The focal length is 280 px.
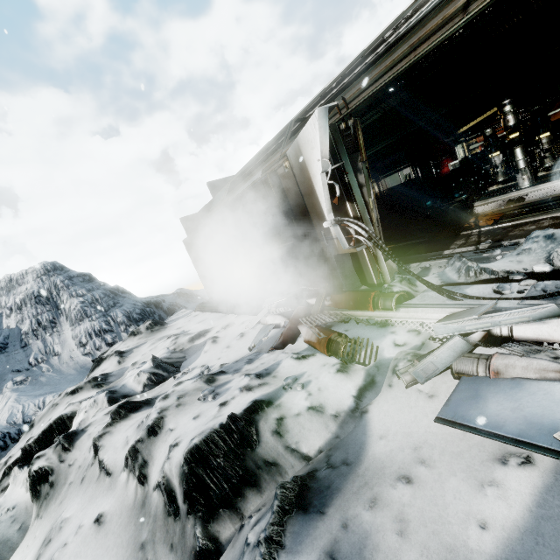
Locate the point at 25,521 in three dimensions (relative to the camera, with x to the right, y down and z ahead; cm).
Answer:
(-358, 340, 394)

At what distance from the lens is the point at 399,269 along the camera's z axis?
207 inches

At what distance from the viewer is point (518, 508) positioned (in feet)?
5.08

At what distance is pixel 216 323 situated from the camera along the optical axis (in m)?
8.17

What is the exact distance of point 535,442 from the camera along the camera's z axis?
1.58 m

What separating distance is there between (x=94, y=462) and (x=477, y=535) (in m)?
4.27

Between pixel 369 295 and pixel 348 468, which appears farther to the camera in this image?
pixel 369 295

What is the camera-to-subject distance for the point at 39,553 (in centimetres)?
312

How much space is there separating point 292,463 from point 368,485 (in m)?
0.79

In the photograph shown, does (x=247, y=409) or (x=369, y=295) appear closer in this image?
(x=247, y=409)

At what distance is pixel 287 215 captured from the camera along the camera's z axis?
588 cm

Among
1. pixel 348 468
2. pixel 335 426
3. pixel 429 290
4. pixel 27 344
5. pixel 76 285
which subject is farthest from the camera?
pixel 76 285

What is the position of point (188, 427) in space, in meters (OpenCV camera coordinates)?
(-0.97, 1.56, 2.96)

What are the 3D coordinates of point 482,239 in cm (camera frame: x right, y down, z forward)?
(472, -95, 652)

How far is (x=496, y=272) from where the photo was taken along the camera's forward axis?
3.42m

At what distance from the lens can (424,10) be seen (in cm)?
399

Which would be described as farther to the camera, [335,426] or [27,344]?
[27,344]

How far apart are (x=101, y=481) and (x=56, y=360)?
33.5 ft

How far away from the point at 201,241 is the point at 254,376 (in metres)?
7.46

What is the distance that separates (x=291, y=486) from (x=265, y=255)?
544cm

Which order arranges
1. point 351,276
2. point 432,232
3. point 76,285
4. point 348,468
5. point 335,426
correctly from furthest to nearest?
point 76,285
point 432,232
point 351,276
point 335,426
point 348,468

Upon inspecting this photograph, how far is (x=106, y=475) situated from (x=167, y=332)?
6.89m

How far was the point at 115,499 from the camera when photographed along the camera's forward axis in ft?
9.86
